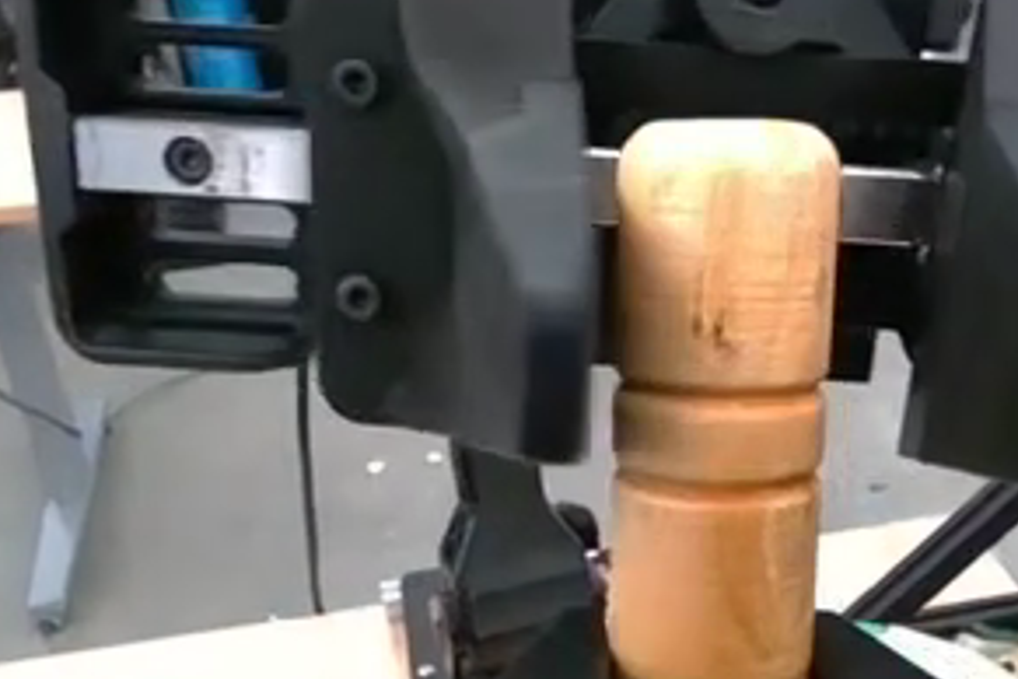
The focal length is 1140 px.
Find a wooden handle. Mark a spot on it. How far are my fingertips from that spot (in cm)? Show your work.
Where the fingertips would meet: pixel (705, 674), depth: about 11.0 cm
Wooden handle: pixel (725, 183), depth: about 8.2 cm
Forward = object depth - fingertip depth = 8.2 - 11.0 = -2.8 cm
Right of the fingertips: about -0.1 cm
Down from the fingertips: about -4.0 cm
Distance = sqrt(forward^2 + right^2 + down^2) = sqrt((-2.8)^2 + (-0.1)^2 + (-4.0)^2) = 4.9 cm
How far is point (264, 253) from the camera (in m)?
0.161
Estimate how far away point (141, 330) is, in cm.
16.1
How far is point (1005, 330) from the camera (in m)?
0.099
